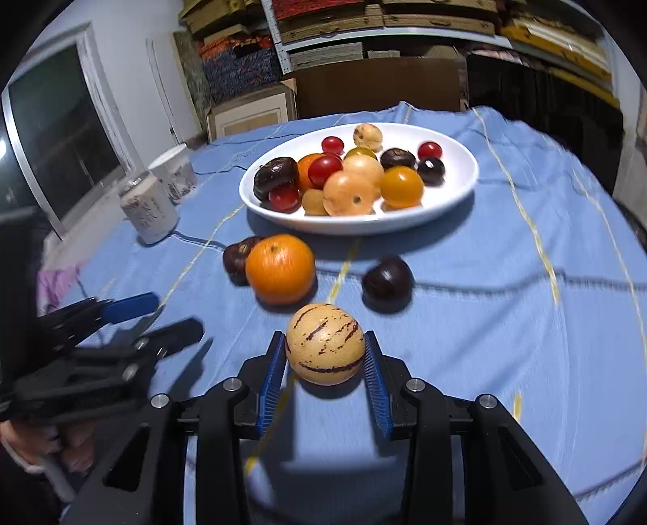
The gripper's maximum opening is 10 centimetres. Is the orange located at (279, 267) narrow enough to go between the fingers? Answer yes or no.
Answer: Yes.
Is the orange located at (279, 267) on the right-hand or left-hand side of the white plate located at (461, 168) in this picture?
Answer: left
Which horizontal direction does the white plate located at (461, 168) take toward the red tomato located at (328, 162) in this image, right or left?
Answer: left
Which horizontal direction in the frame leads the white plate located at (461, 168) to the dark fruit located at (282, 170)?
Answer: left
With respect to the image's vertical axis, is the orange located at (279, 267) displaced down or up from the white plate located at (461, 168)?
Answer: down
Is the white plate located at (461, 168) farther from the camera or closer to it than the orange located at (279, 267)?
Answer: farther
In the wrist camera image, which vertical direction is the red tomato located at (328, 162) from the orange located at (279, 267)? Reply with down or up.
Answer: up
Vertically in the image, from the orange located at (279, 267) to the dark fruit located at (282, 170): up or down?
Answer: up
